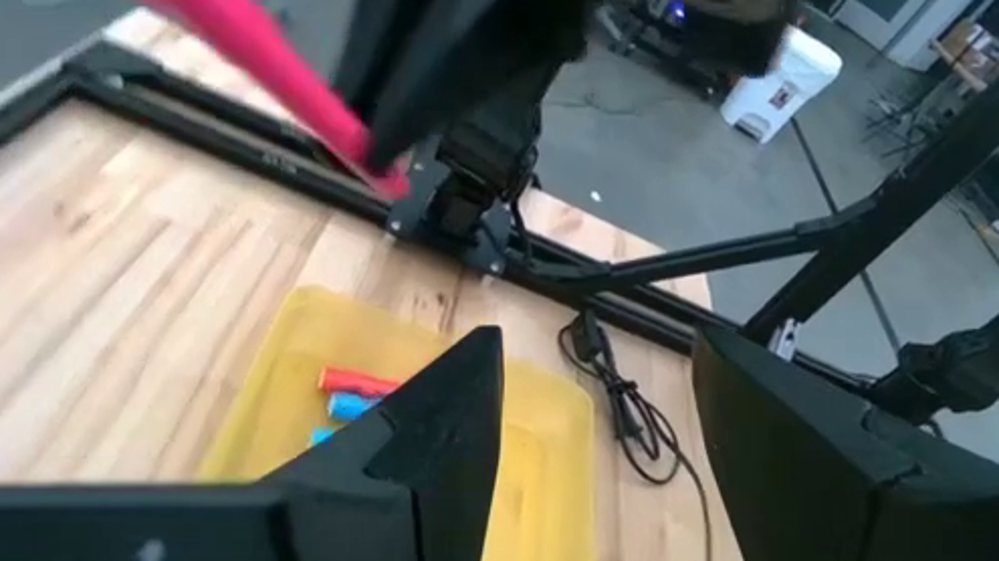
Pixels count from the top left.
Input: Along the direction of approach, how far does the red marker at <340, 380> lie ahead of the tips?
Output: 337 mm
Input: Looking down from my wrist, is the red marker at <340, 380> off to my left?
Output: Yes
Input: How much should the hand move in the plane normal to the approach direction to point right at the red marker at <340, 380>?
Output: 168 mm left, 212 mm down
